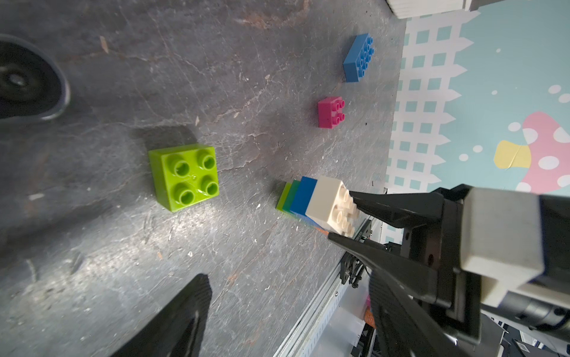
To bring the lime green square brick at (x=183, y=166) toward the blue block at (x=361, y=52), should the gripper drag it rightward in the image?

yes

If the wrist camera were aimed at the blue block at (x=361, y=52), which way should it pan to aim at the lime green square brick at (x=183, y=166), right or left?

left

